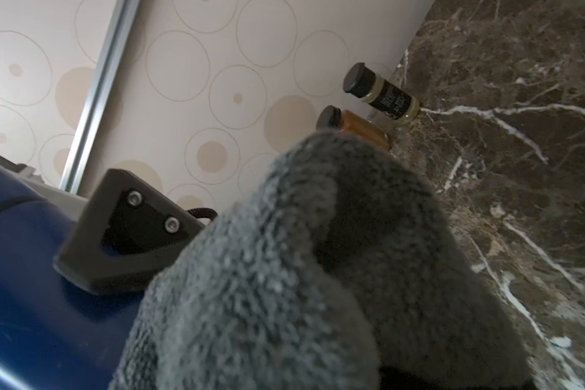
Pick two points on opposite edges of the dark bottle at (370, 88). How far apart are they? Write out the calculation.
True size ≈ 11.3 cm
Endpoints: (347, 73), (414, 117)
Apparent size = sqrt((414 - 347)^2 + (117 - 73)^2) = 80 px
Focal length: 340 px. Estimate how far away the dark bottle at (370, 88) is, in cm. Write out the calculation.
Depth = focal length * true size / apparent size = 340 * 11.3 / 80 = 48.0 cm
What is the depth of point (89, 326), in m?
0.107
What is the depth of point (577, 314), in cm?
25.9
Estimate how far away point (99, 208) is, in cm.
12.8
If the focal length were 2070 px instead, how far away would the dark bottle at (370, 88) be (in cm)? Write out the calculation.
Depth = focal length * true size / apparent size = 2070 * 11.3 / 80 = 292.4 cm
